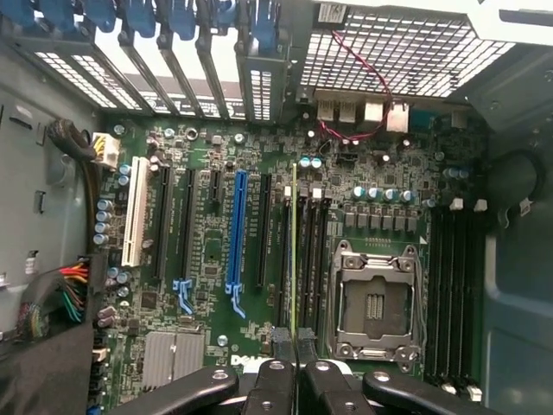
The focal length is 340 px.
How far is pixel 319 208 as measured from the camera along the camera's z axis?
0.28 m

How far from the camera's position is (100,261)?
0.860ft

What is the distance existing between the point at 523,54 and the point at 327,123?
0.445 ft

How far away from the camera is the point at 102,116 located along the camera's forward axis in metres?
0.28

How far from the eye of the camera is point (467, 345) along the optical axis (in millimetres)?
276

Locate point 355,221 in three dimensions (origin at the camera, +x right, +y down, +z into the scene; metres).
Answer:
(0.066, 0.008, 0.282)

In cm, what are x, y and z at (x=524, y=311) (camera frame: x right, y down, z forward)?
(17.7, 7.1, 24.0)

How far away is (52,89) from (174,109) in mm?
82

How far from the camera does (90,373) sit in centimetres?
25.9

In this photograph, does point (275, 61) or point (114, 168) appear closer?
point (275, 61)

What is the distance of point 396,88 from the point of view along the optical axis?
24.6 cm

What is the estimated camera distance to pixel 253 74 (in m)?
0.20

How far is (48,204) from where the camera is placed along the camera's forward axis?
228 mm

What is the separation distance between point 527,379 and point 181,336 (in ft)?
0.82

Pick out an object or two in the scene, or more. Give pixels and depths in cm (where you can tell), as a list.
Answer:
- motherboard (207, 251): 27.8 cm
- CPU socket (376, 303): 27.7 cm
- ram (294, 251)

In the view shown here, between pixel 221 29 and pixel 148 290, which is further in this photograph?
pixel 148 290

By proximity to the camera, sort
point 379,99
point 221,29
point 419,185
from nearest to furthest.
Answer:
point 221,29, point 379,99, point 419,185

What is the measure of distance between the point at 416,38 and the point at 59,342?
27.3 cm
